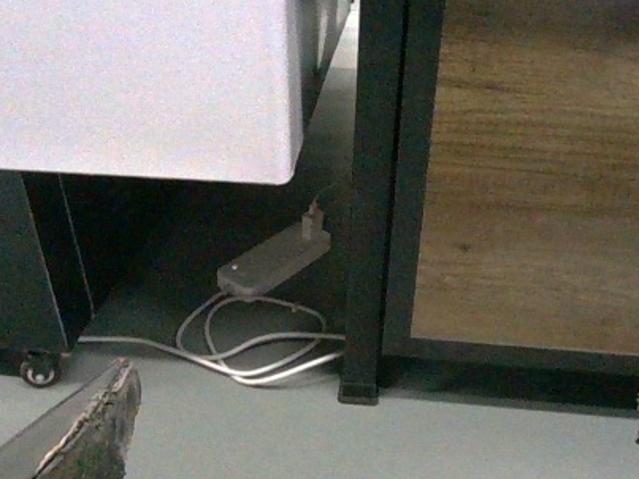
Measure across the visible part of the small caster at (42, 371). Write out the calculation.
Actual span: about 5.3 cm
Endpoints: (19, 371), (59, 371)
Apparent span = 59 - 19 = 40 px
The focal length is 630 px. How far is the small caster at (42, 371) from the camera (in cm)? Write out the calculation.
Depth = focal length * actual span / apparent span = 630 * 5.3 / 40 = 83.5 cm
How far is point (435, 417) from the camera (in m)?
0.81
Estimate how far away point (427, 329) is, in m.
0.76
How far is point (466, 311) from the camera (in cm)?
73.5
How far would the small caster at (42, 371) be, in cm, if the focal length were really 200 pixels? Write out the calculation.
Depth = focal length * actual span / apparent span = 200 * 5.3 / 40 = 26.5 cm
